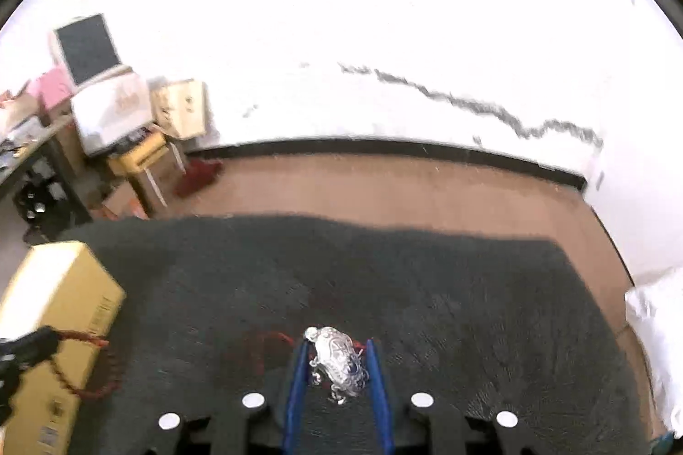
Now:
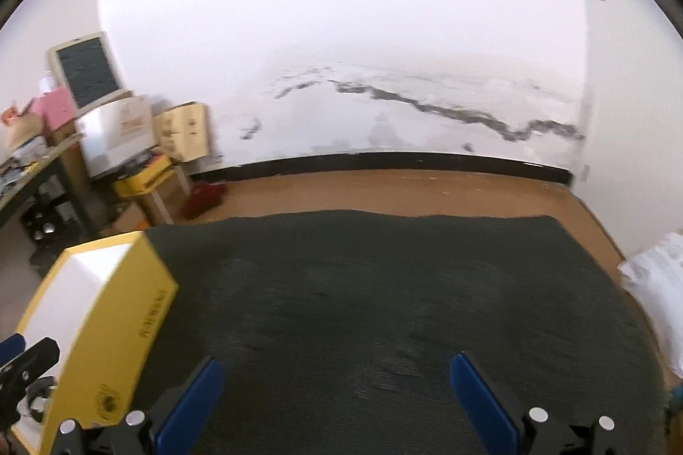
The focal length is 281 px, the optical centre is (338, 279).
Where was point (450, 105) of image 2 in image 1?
[461, 94]
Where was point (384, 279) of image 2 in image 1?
[317, 311]
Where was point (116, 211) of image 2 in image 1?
[109, 188]
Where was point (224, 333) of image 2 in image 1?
[153, 351]
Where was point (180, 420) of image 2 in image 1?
on the gripper
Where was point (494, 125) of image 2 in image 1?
[507, 120]
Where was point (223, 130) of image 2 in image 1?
[220, 108]
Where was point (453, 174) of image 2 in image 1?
[458, 167]
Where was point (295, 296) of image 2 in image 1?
[221, 320]
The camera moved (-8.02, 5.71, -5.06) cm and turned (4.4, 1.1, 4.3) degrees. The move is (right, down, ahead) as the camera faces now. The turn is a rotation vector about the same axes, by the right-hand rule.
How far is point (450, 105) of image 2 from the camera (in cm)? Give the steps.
Same point in image 1: (461, 94)
Lens distortion: too large to triangulate
Depth ≈ 118.0 cm
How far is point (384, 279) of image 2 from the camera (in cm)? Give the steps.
Same point in image 1: (317, 311)
Lens distortion: small
Without the rotation = (317, 311) rotated by (-4.4, -1.1, -4.3) degrees = (315, 335)
Shift in x = 315 - 384 = -69 px
Pixels from centre = 315 - 338 = -23 px
Depth = (focal length · move right - pixels from centre · move ahead) / shift = (281 · (-8.02) - (-23) · (-5.06)) / (-69) = (-2253.62 - 116.38) / (-69) = -2370 / (-69) = 34.3 cm
